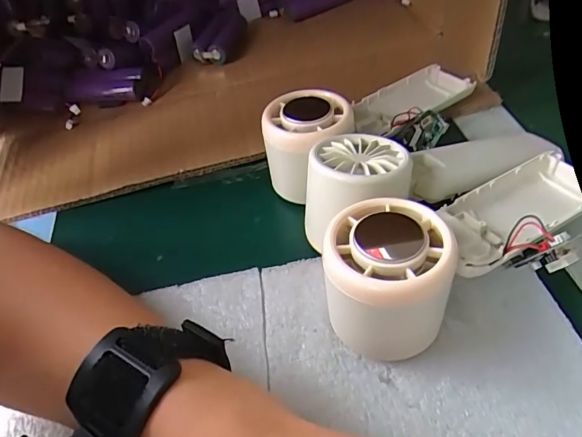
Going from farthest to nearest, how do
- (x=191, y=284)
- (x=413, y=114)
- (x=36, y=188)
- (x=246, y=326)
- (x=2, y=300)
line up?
(x=36, y=188) > (x=413, y=114) > (x=191, y=284) > (x=246, y=326) > (x=2, y=300)

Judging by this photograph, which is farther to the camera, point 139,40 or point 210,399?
point 139,40

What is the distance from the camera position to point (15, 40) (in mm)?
409

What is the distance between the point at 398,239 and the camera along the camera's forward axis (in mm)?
201

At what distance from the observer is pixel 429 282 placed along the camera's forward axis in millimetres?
176

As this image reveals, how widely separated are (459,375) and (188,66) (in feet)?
1.154

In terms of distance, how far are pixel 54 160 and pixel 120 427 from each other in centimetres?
26.2

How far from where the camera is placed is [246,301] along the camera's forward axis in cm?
24.2

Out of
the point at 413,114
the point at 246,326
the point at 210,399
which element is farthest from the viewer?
the point at 413,114

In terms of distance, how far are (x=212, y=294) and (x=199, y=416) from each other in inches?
4.06

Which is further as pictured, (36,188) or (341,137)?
(36,188)

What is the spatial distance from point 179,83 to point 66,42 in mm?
111

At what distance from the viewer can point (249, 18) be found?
0.464 metres

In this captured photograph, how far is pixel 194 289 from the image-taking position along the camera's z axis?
253mm

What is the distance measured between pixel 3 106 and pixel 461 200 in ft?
1.239

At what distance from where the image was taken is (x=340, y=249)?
19.2 cm

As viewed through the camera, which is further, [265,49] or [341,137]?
[265,49]

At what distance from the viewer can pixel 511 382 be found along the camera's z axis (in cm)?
20.0

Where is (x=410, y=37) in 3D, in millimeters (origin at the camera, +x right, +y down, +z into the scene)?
(113, -172, 430)

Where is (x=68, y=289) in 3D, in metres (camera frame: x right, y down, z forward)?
(-0.103, 0.033, 0.209)

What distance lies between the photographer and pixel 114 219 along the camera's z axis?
1.031 ft

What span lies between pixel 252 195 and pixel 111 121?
152mm

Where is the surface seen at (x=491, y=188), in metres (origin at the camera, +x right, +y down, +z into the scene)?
(0.111, -0.017, 0.251)
